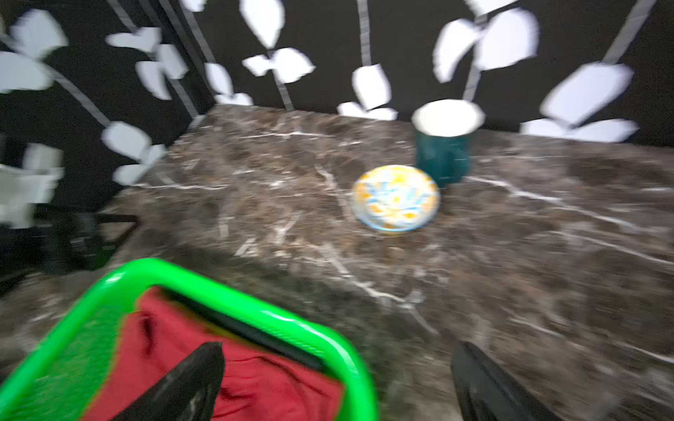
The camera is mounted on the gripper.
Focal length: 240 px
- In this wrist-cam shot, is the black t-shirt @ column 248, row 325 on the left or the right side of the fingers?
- Left.
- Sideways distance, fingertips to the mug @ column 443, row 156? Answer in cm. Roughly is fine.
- Right by 16 centimetres.
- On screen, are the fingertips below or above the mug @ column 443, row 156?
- Below.
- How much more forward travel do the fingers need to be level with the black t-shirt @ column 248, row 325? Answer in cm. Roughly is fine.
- 12 centimetres.
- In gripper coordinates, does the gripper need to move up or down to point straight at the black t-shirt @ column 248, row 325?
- Down.
